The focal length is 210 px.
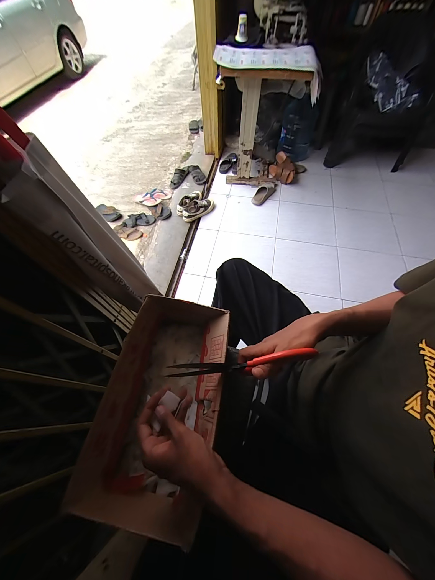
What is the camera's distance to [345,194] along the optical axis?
5.169ft

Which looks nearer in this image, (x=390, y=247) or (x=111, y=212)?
(x=390, y=247)

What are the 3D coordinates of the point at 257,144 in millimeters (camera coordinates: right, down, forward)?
(323, -1164, 1675)

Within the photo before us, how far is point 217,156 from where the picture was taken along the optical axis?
1867 millimetres

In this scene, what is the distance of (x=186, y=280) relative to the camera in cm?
127.0

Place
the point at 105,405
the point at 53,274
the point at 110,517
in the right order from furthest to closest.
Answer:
the point at 53,274 → the point at 105,405 → the point at 110,517

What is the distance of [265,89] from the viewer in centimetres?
137.9

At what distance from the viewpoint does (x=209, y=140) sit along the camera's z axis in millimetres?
1730

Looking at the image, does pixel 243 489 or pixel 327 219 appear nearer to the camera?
pixel 243 489

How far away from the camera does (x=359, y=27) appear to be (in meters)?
1.391

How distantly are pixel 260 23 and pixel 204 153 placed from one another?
2.949ft

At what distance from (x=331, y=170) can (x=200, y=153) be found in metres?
1.126

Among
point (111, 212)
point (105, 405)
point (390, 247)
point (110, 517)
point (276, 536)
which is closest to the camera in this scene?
point (276, 536)

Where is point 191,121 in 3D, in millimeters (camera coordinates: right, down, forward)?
(-263, -1710, 2124)

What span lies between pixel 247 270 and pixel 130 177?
1700mm

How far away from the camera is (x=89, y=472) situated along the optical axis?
0.294 meters

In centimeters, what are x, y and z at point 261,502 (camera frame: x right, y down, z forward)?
(4.9, 23.7, 23.3)

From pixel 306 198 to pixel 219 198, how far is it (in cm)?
65.8

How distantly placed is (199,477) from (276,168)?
1.872m

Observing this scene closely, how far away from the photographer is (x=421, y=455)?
17.7cm

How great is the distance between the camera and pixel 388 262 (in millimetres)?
1261

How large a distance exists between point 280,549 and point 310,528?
0.136 feet

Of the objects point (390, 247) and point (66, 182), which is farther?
point (390, 247)
